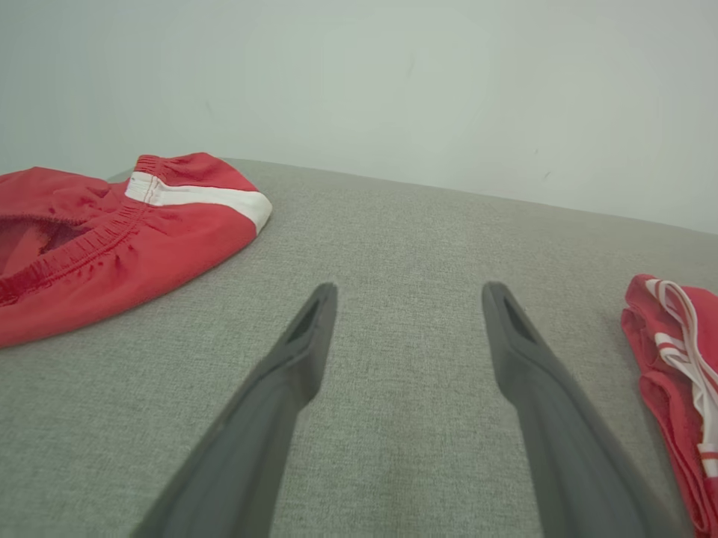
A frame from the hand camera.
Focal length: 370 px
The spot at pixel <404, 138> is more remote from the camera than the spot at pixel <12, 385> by 43.2 cm.
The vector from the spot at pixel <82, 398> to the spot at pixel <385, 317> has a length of 17.3 cm.
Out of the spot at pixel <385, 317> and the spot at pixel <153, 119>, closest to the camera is the spot at pixel <385, 317>.
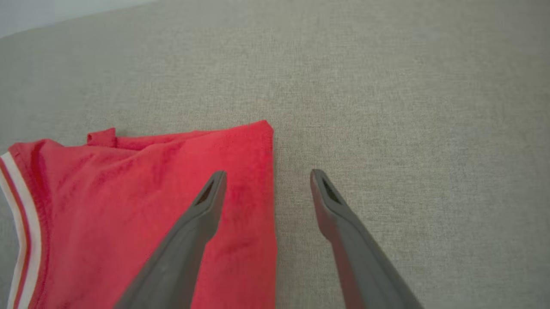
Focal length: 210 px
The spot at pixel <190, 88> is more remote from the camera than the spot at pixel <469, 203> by 6.6 cm.
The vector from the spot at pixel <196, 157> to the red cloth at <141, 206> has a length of 5.7 cm.
